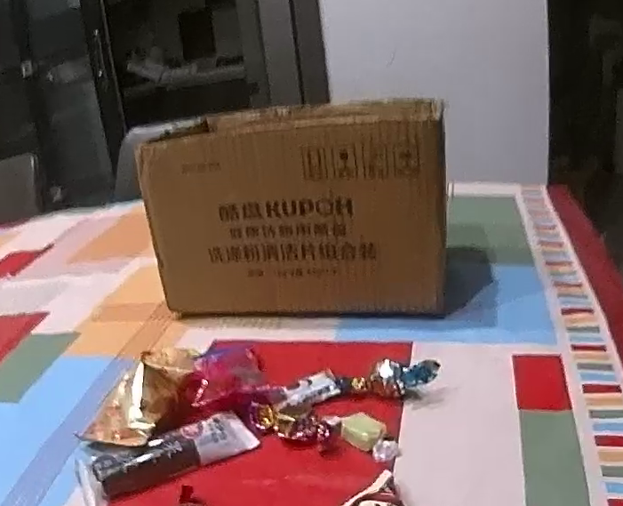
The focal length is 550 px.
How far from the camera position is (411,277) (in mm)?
403

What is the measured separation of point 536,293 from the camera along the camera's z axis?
1.433ft

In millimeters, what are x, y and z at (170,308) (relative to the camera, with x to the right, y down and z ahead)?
(-124, 46, 471)

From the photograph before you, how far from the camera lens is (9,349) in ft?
1.552

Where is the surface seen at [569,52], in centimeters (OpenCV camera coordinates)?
(171.1, -146.6, 331.7)

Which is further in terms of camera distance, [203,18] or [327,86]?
[203,18]

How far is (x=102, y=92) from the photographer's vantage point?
5.703 feet

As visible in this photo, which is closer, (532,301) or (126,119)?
(532,301)

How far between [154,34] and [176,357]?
4041 millimetres

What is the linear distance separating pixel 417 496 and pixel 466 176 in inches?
53.06

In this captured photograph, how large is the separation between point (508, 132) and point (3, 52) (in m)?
1.791

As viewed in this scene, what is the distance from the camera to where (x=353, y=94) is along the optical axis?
1485 millimetres

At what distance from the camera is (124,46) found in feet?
12.814

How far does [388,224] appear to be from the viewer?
39.1cm

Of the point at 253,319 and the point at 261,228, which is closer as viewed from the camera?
the point at 261,228

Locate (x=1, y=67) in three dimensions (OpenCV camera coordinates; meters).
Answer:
(-1.178, -0.774, 1.794)

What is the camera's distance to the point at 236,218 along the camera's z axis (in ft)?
1.370

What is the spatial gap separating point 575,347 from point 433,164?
16.4 centimetres

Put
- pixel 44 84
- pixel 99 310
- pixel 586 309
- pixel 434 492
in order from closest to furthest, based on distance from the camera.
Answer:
pixel 434 492, pixel 586 309, pixel 99 310, pixel 44 84

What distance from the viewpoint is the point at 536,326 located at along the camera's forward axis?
1.272 ft

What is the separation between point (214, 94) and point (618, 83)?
8.778 feet

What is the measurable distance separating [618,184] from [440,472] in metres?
3.368

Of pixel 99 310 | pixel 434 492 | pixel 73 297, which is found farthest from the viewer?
pixel 73 297
